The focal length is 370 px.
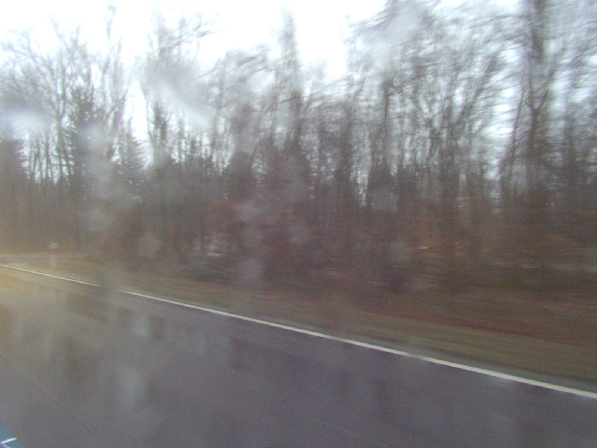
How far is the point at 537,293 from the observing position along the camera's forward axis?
1409 cm

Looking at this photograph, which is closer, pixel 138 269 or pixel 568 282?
pixel 568 282

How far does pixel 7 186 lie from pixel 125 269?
110 ft

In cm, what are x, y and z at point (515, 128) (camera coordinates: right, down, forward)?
(805, -346, 1447)

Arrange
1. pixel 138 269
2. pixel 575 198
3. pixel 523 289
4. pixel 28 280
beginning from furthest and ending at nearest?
pixel 138 269 → pixel 523 289 → pixel 575 198 → pixel 28 280

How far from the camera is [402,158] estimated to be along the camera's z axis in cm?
1259

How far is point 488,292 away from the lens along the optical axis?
15.2 meters

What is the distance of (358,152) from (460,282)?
6532mm

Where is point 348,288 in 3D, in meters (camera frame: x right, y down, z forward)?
(1.89, 2.37, 14.36)

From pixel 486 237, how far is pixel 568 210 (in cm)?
263

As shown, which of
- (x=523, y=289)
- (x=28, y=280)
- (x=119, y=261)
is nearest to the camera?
(x=28, y=280)

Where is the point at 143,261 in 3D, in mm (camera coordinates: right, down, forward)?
(-9399, 2184, 21998)

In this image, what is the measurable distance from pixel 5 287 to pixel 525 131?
17.7 metres

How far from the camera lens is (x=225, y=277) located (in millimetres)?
14219

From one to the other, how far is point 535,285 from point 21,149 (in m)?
53.3

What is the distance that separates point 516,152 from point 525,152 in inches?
13.3

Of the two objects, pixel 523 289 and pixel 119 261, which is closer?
pixel 523 289

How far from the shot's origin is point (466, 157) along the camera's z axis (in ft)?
47.7

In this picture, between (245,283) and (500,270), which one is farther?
(500,270)

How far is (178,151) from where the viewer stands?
37005mm

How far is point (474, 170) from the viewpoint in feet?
47.0

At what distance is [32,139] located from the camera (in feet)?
133

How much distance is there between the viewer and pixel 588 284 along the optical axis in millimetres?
15538
